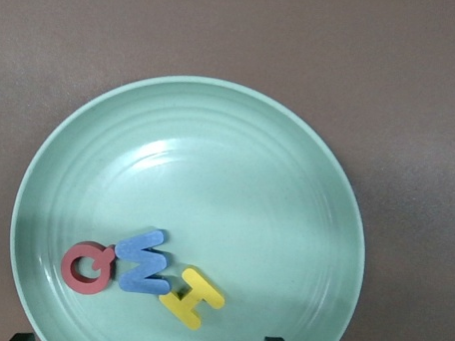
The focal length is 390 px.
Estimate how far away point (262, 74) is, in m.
0.22
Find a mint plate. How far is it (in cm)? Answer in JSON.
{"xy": [251, 215], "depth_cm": 23.1}
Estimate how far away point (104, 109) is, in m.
0.21
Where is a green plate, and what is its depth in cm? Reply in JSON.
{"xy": [290, 166], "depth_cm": 21.8}
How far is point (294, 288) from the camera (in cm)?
23.2
